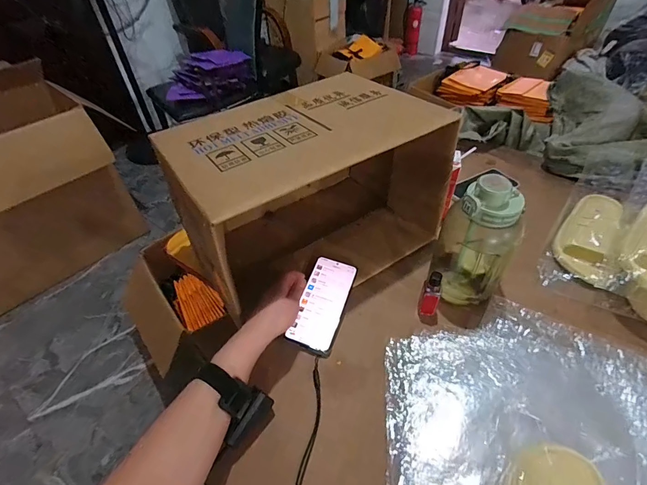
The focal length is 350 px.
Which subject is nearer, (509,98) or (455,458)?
(455,458)

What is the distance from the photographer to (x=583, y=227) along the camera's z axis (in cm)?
64.4

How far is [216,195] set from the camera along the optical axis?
1.362 ft

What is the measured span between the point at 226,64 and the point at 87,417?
5.426 feet

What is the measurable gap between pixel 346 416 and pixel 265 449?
0.369ft

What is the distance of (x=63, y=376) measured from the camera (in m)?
1.33

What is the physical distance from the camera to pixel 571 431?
1.369 ft

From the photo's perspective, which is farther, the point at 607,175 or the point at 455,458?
the point at 607,175

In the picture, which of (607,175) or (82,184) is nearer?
(607,175)

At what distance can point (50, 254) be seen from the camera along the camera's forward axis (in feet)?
5.28

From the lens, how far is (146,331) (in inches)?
56.43

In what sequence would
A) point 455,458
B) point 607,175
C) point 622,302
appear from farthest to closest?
point 607,175 → point 622,302 → point 455,458

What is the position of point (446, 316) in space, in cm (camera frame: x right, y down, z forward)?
(20.5, 12.3, 57.8)

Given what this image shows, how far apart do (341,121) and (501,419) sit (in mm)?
464

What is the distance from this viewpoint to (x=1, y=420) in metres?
1.21

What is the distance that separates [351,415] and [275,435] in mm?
103

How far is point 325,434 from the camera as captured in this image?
1.489 ft

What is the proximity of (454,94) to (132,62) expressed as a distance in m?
2.11

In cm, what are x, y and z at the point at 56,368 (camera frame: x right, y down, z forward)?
(-102.9, 48.4, 133.8)

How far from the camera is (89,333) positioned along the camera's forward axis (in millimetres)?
1450

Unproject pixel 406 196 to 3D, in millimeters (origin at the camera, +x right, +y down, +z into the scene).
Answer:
(172, -94, 718)

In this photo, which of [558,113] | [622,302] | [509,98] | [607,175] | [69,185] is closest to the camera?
[622,302]

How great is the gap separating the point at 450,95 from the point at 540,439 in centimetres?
235.0
